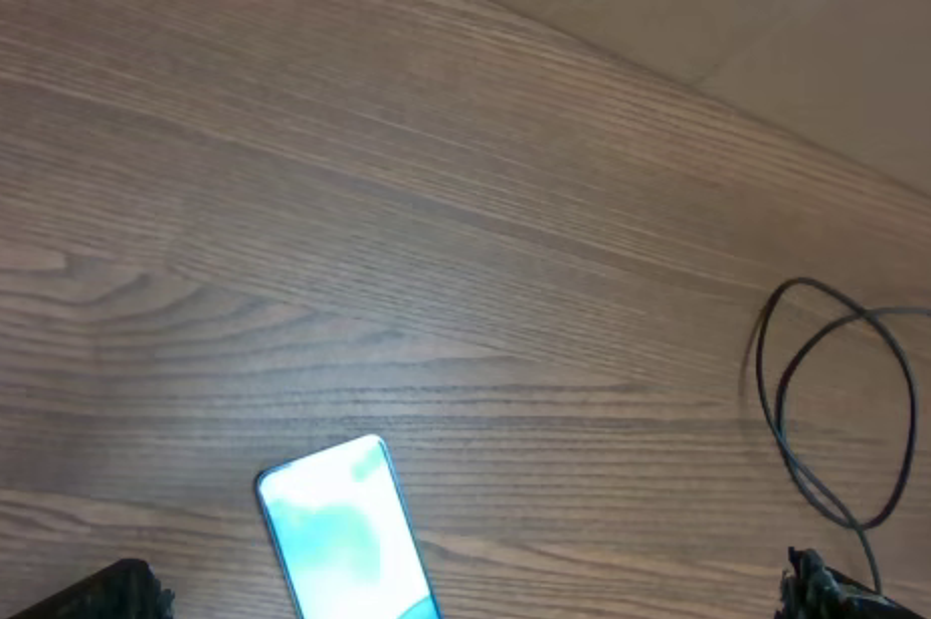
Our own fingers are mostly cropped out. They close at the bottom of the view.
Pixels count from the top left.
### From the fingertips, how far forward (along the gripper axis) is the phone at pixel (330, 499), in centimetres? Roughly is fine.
The phone at pixel (330, 499): 23 centimetres.

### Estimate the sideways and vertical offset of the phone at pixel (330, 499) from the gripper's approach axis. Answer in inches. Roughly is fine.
The gripper should go 3 inches left and 6 inches down.

